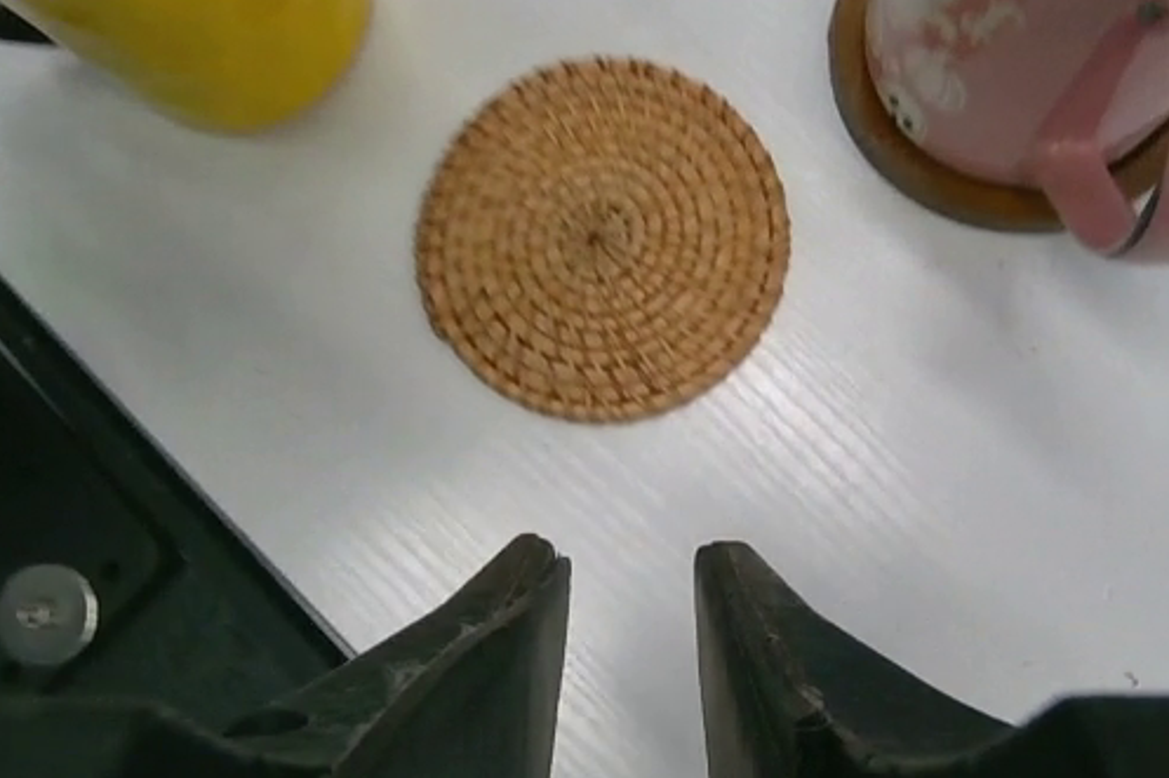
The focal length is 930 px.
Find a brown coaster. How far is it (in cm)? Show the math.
Location: (600, 231)
Opposite edges: (475, 371), (734, 112)
Size in the image = sqrt((734 - 475)^2 + (371 - 112)^2) = 366 px
Actual size: about 10.6 cm
Distance = focal length * actual size / size in the image = 930 * 10.6 / 366 = 26.9 cm
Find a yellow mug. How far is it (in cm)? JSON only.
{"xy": [224, 1], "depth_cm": 22.0}
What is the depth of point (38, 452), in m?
0.266
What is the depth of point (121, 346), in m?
0.275
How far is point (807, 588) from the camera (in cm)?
25.3
